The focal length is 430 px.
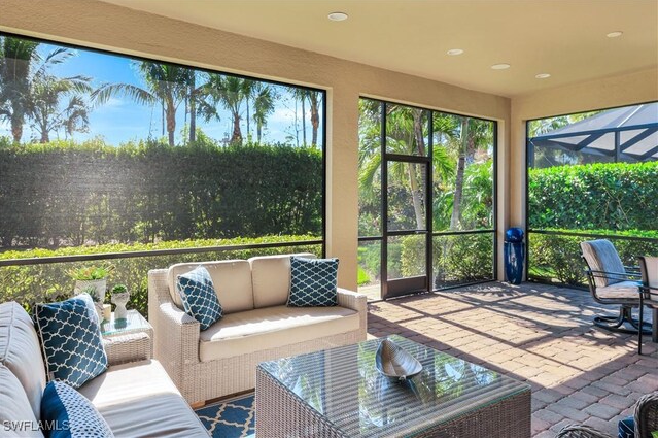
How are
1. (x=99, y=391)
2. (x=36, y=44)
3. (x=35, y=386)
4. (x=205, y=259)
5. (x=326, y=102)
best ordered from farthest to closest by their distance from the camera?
(x=326, y=102) → (x=205, y=259) → (x=36, y=44) → (x=99, y=391) → (x=35, y=386)

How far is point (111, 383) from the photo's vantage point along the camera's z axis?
7.43 ft

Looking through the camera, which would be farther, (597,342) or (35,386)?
(597,342)

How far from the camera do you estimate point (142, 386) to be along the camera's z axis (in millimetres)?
2242

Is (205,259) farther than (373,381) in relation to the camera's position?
Yes

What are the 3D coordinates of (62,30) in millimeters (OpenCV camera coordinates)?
(-2302, -1626, 3665)

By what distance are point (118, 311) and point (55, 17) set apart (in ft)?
8.55

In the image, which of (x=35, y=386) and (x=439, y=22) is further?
(x=439, y=22)

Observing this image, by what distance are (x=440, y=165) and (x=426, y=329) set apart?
9.81ft

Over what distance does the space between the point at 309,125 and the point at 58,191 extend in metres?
2.84

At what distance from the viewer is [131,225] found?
4.14 m

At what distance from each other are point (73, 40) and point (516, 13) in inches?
160

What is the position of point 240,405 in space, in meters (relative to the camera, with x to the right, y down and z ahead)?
(-0.63, 1.33, 3.03)

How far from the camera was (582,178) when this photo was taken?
22.2ft

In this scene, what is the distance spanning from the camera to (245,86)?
15.9 ft

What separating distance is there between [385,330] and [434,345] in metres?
0.67

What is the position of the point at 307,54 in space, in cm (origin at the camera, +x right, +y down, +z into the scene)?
(-26, -199, 513)

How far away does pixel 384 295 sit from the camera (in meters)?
6.20

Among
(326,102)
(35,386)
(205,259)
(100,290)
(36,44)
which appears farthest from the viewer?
(326,102)

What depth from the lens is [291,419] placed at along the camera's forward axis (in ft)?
6.71

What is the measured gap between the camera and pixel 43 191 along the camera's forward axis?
3.70m

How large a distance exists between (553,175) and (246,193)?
5.30 meters

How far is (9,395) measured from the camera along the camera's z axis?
1.31 meters
